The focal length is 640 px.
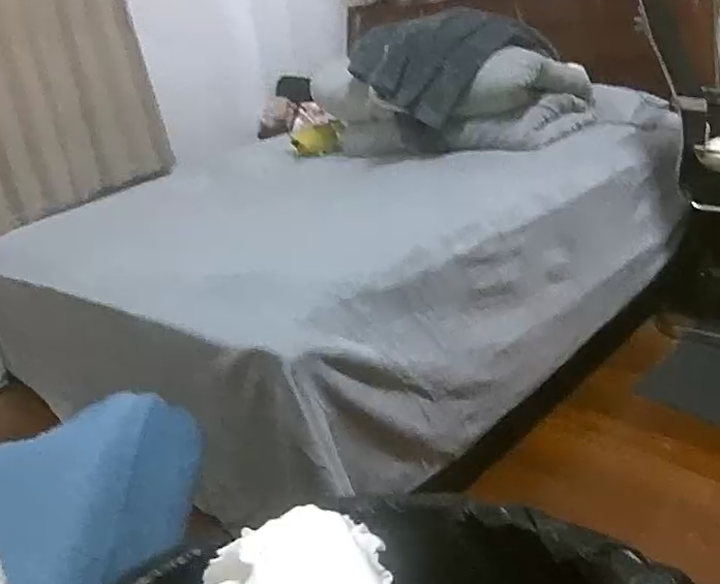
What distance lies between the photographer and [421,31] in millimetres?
1644

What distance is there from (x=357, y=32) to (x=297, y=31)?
465mm

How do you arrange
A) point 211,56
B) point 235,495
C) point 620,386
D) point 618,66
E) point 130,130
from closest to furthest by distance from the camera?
point 235,495 < point 620,386 < point 618,66 < point 130,130 < point 211,56

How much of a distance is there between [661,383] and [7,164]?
248.2cm

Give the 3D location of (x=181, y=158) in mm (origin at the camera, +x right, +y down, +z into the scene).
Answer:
(-860, -696, 3066)

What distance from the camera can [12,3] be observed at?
224.6 centimetres

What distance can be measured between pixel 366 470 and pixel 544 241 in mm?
588

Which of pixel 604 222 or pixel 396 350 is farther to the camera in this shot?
pixel 604 222

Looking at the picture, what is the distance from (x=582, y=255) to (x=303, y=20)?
259.1cm

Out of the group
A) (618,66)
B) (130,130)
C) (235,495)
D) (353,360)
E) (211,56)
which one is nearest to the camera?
(353,360)

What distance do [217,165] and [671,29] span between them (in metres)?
1.778

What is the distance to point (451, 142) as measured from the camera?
1.714 metres

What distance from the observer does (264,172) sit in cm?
200.4

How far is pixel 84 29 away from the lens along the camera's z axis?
250.6 centimetres

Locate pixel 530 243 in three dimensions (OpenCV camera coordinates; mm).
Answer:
(312, -99, 1152)

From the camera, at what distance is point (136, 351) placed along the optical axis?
1051 millimetres

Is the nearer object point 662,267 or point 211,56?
point 662,267

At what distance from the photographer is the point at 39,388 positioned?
5.642ft

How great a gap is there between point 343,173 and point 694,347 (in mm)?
1013

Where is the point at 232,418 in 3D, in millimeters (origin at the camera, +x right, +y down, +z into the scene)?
(-177, 173, 856)

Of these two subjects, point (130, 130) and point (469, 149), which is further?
point (130, 130)

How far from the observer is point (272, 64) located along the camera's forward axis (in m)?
3.395

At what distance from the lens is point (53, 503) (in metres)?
0.416
